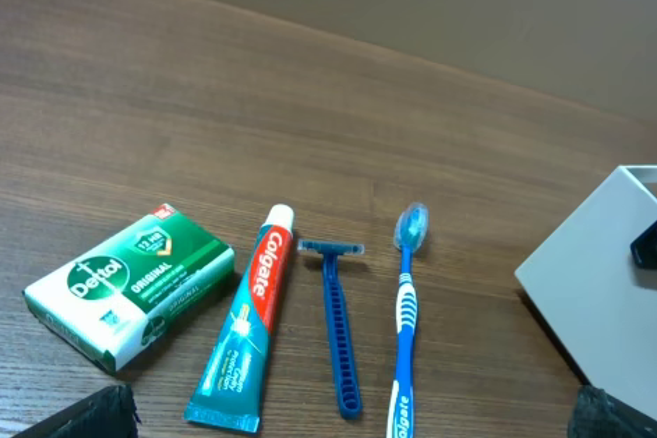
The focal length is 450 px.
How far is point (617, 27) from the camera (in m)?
0.567
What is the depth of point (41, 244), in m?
0.255
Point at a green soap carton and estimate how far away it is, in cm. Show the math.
Position in the image: (108, 301)
Opposite edges: (63, 336), (198, 226)
Size in pixels = sqrt((198 - 63)^2 + (336 - 226)^2) = 174 px
True size ≈ 8.5 cm
Depth = focal length * true size / size in pixels = 450 * 8.5 / 174 = 22.0 cm
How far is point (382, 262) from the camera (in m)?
0.320
